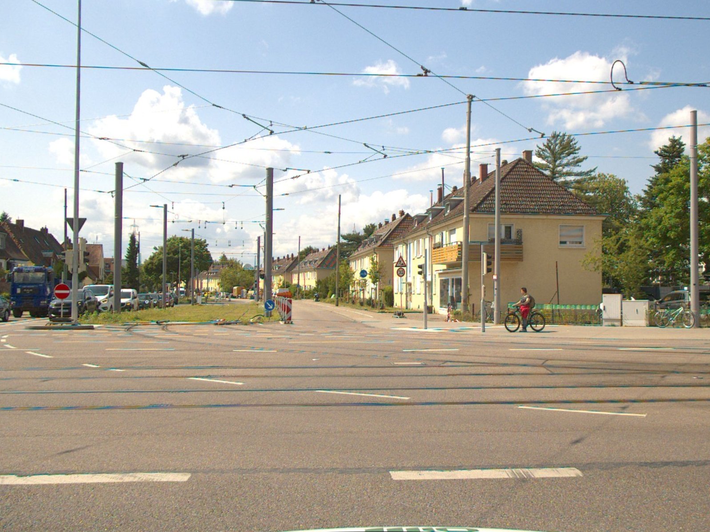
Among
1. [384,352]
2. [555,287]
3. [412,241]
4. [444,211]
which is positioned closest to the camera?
[384,352]

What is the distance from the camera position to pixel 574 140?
76.0 metres

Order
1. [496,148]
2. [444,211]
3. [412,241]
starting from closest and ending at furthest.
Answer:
[496,148], [444,211], [412,241]

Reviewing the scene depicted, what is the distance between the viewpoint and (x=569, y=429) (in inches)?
293

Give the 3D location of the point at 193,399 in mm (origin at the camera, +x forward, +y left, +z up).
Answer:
(9446, 2104, -1657)

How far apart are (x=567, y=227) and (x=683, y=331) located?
18.6 m

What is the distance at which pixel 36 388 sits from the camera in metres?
10.9

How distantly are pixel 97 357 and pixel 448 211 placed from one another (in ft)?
136

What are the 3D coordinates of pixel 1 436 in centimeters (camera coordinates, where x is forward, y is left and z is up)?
(717, 346, -160)

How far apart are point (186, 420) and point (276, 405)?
1.39 m

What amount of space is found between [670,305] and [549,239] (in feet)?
50.6

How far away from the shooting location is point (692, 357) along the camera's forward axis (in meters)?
14.9

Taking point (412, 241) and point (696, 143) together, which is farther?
point (412, 241)

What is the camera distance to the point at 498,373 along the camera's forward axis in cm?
1239

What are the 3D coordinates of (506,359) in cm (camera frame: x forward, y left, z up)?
(1471, -314, -185)

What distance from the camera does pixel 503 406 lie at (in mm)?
8820

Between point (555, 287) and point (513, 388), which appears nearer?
point (513, 388)

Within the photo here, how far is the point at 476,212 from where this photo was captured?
44.6 meters

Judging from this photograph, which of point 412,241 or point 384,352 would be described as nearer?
point 384,352

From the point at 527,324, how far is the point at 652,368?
1631 cm

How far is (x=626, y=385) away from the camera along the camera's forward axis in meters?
10.8

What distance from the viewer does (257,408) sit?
8.75 meters

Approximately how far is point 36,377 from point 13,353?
4.42 m
